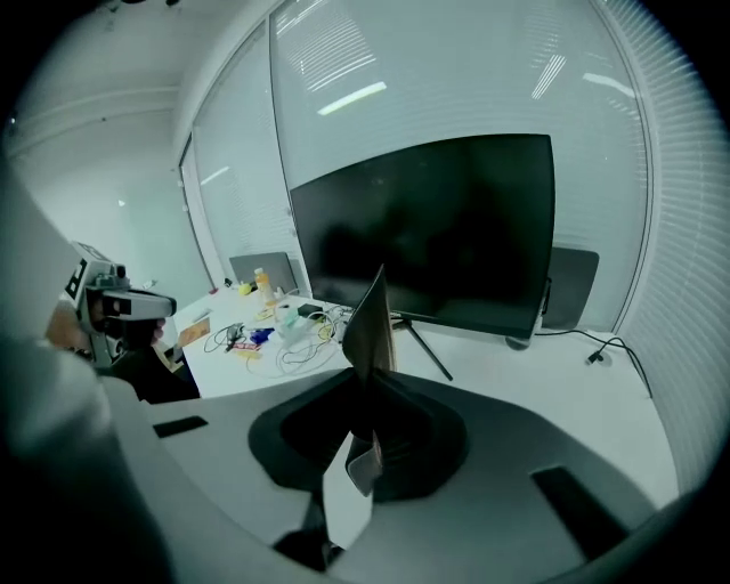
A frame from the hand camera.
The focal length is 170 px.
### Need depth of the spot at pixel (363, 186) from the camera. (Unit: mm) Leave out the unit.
330

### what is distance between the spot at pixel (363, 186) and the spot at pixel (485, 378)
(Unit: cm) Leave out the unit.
49.6

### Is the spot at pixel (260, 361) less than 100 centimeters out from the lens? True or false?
true

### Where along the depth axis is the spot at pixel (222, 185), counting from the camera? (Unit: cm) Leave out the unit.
85.3

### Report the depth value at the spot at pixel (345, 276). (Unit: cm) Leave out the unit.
46.4

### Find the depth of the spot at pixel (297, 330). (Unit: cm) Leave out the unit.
55.6

